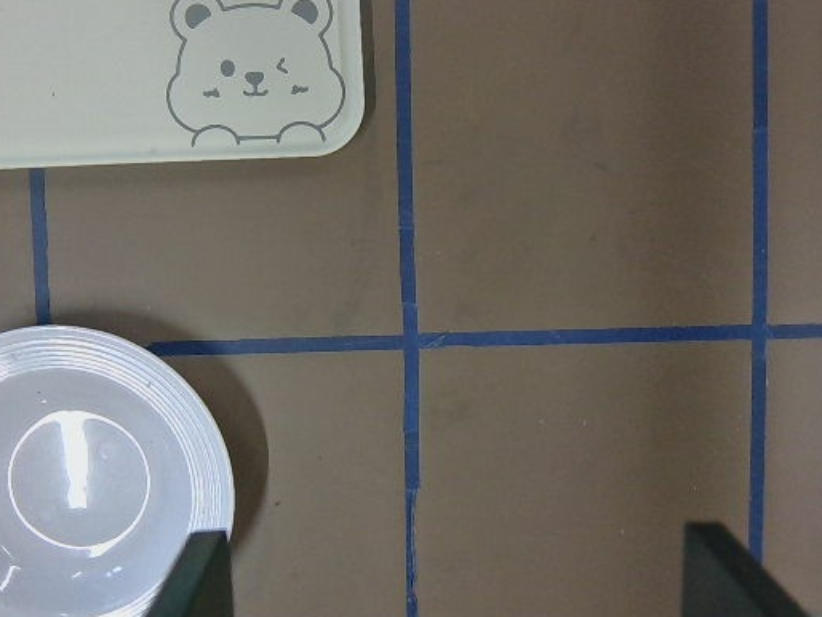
fingertip-to-white round plate @ (58, 465) distance	42.6 cm
